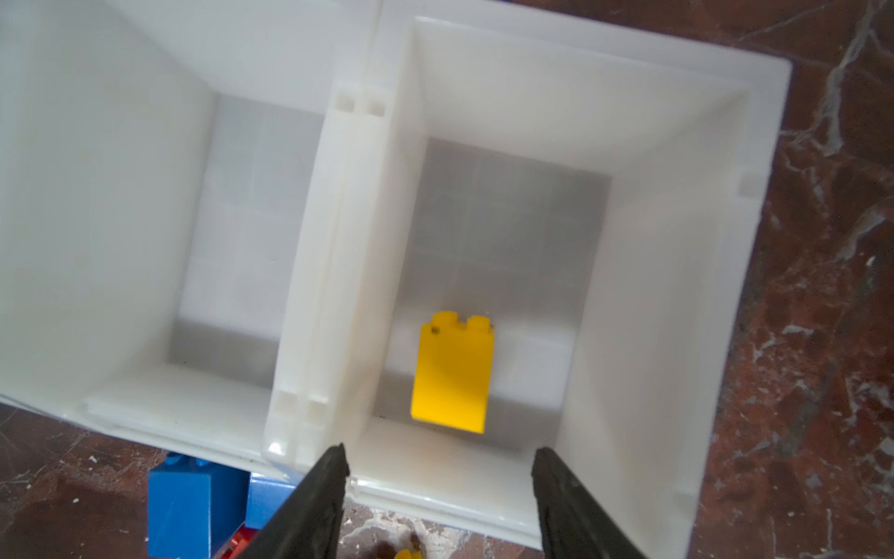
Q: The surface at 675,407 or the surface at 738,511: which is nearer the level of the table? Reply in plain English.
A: Of the surface at 675,407 and the surface at 738,511, the surface at 738,511 is lower.
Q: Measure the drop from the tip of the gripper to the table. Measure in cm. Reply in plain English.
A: The fingertips are 8.1 cm off the table.
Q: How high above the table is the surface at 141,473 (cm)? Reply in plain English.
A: The surface at 141,473 is 0.0 cm above the table.
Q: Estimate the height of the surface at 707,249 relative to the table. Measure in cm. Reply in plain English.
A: The surface at 707,249 is 7.7 cm above the table.
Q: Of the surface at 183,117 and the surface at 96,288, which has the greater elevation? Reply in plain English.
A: Of the surface at 183,117 and the surface at 96,288, the surface at 96,288 is higher.
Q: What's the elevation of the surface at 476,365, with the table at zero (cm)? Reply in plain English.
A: The surface at 476,365 is 3.7 cm above the table.
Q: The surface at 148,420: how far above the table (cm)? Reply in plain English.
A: The surface at 148,420 is 4.4 cm above the table.
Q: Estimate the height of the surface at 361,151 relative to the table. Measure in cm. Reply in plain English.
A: The surface at 361,151 is 8.1 cm above the table.
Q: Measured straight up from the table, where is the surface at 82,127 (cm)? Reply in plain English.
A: Relative to the table, the height of the surface at 82,127 is 6.3 cm.
